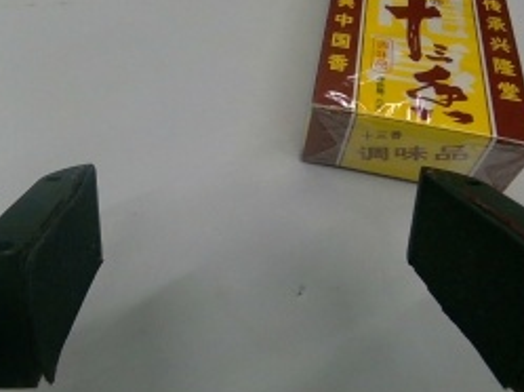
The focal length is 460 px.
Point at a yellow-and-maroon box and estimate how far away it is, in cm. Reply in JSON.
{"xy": [419, 95], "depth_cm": 12.5}
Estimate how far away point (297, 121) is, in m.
0.15
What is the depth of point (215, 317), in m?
0.11
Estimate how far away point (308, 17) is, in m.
0.19
